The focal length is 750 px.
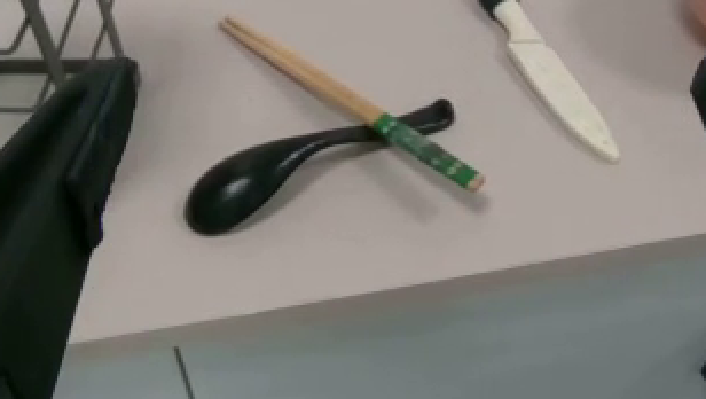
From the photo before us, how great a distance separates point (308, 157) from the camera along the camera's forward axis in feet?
1.300

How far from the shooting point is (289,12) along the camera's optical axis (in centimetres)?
52.2

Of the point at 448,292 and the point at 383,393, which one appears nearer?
the point at 448,292

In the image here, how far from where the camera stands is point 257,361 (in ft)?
1.322

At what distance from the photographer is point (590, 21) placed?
51.2 cm

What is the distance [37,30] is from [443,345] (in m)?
0.268

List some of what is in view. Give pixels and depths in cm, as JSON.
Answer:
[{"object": "black spoon", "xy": [287, 168], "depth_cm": 39.0}, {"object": "white knife", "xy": [542, 88], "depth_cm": 45.2}, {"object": "chopsticks", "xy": [351, 104], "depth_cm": 43.1}]

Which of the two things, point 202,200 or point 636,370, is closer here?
point 202,200

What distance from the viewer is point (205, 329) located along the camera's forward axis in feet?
1.168

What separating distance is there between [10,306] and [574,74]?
437 mm

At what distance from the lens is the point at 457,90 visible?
0.462m

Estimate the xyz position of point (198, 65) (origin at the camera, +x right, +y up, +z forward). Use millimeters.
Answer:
(-101, 88, 484)

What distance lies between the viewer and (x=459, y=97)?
0.459 metres

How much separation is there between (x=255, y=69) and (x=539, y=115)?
0.595ft

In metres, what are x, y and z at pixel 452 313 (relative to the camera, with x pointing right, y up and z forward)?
(0.054, -0.060, 0.409)

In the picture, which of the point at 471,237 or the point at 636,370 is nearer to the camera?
the point at 471,237

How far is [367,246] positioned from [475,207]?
0.205 ft

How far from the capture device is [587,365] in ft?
1.619
